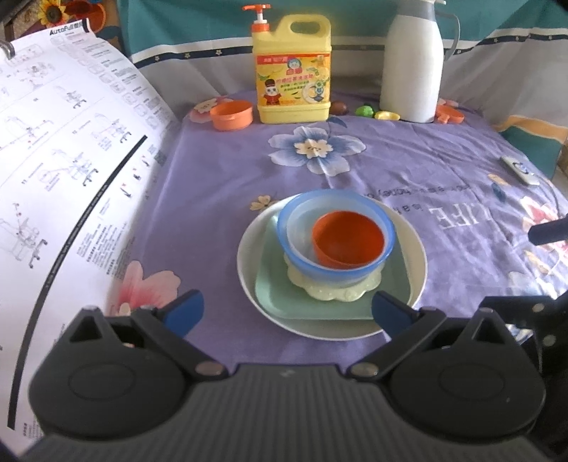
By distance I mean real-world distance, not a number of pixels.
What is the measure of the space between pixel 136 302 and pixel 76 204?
17.3cm

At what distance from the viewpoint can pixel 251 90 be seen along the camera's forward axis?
63.0 cm

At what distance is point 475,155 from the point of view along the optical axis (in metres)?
0.43

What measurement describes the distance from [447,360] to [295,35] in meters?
0.52

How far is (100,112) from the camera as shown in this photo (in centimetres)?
37.4

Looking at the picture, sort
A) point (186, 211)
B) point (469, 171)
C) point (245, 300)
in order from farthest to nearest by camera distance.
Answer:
point (469, 171) > point (186, 211) > point (245, 300)

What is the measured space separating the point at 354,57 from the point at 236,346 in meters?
0.69

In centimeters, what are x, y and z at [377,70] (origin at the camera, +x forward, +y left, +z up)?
(58.5, -24.5, 42.1)

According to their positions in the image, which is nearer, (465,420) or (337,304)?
(465,420)

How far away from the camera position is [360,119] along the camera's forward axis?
51.4cm

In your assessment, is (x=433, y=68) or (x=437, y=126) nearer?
(x=433, y=68)

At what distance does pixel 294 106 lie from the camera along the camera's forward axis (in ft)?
1.60

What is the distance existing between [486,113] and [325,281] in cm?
86.1

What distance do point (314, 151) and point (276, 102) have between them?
0.476 feet

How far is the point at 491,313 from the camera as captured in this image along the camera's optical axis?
0.242 ft

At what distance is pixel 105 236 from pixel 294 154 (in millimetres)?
322

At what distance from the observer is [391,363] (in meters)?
0.06

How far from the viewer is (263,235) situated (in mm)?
283

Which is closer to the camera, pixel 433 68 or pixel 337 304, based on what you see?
pixel 337 304

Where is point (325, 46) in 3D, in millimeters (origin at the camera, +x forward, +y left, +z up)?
(408, -73, 343)

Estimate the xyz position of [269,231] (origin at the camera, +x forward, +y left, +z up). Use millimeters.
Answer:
(285, 18, -4)

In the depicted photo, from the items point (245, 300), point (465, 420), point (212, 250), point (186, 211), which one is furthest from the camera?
point (186, 211)

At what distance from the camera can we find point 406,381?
0.05m
